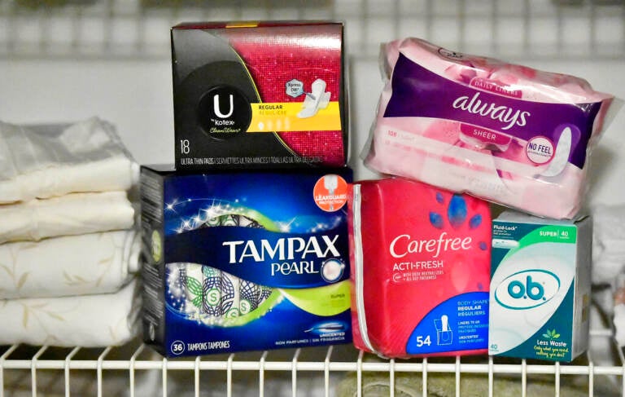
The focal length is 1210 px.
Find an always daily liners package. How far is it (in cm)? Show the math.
Location: (487, 129)
Opposite edges: (382, 99), (589, 153)
Apparent span = √((589 - 382)² + (153 - 99)²) = 214 px
Actual span ≈ 16.6 cm
Distance from the camera = focal length × actual span / apparent span = 1210 × 16.6 / 214 = 93.9 cm
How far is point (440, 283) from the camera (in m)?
0.97
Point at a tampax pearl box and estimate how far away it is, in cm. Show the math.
Location: (245, 259)
Opposite edges: (142, 267), (347, 254)
Apparent span = √((347 - 142)² + (267 - 254)²) = 205 px
Actual span ≈ 16.7 cm
Distance from the camera = focal length × actual span / apparent span = 1210 × 16.7 / 205 = 98.6 cm
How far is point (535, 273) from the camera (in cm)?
94.3
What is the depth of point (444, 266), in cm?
96.8
